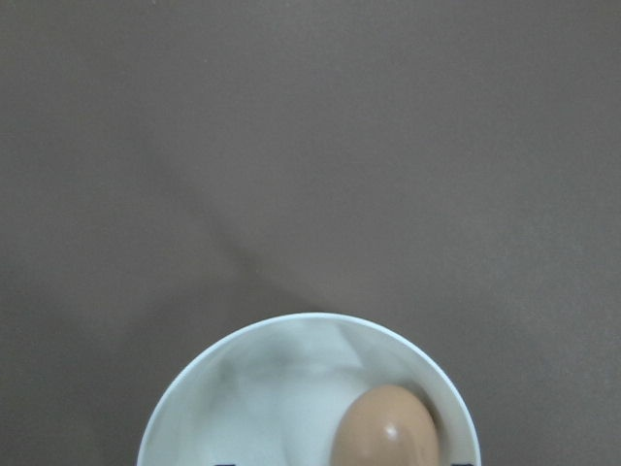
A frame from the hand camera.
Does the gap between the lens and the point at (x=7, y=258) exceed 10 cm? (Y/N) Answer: Y
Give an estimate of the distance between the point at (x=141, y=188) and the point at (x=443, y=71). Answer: Roughly 14.2 cm.
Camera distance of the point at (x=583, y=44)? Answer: Depth: 20.5 cm.
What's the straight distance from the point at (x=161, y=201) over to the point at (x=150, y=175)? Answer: 1.2 cm
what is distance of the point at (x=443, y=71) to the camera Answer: The point at (x=443, y=71) sits about 20.0 cm away.
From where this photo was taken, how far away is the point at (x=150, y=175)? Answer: The depth is 19.4 cm.
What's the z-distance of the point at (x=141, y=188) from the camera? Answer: Around 19.4 cm.
